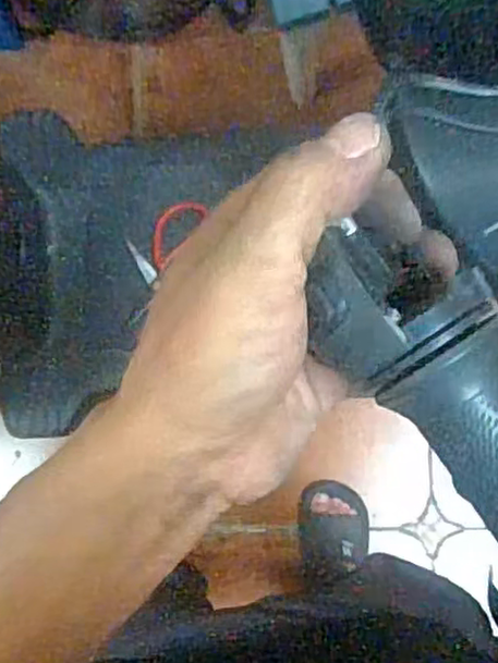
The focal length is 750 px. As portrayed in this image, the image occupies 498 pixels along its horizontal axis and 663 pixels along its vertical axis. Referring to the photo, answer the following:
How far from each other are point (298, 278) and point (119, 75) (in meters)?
1.292

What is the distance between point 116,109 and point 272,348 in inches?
51.67

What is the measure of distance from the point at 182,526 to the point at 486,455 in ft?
0.313

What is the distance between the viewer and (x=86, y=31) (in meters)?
1.351

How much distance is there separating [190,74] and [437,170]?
0.956 metres

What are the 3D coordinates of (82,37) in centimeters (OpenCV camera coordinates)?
(-29.0, -49.7, 136.8)

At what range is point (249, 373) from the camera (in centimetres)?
20.8

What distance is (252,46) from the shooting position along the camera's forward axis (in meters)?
1.307

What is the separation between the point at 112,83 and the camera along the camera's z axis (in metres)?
1.411

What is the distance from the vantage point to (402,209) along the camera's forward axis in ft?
0.800

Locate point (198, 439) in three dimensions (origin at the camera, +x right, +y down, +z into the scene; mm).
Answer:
(-15, 32, 213)

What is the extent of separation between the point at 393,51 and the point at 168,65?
96.2 cm

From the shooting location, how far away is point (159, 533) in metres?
0.233

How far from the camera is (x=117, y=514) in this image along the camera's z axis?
0.746ft

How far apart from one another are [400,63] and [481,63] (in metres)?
0.044

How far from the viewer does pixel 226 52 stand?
1.318m

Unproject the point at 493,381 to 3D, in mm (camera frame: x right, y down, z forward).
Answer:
(70, 16, 221)

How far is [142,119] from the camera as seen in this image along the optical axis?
1334mm
